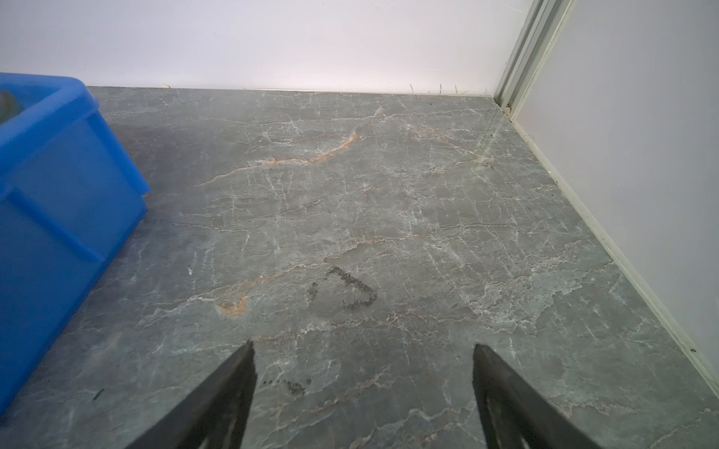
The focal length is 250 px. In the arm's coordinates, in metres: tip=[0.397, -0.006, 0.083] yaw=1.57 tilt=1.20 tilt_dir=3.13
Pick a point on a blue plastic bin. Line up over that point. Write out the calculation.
Blue plastic bin: pixel (73, 184)
Going straight down, the gripper lands at: (357, 395)
Offset right in the image ≈ -0.181 m
Offset up in the image ≈ 0.095 m
Image right, in the arm's axes = (cos(yaw), sin(yaw)) = (cos(1.57), sin(1.57)) = (0.001, 1.000)
Image up, in the arm's axes = (-sin(yaw), cos(yaw)) = (-1.000, 0.001)
Move = offset right * image right + offset up * image up = -0.181 * (0.001, 1.000) + 0.095 * (-1.000, 0.001) = (-0.095, -0.181) m
Target = tip + move = (0.397, -0.006) + (-0.095, -0.181) = (0.302, -0.187) m
Length of the move = sqrt((-0.095)^2 + (-0.181)^2) = 0.204 m
Already lined up (within 0.02 m)? 0.204 >= 0.02, so no
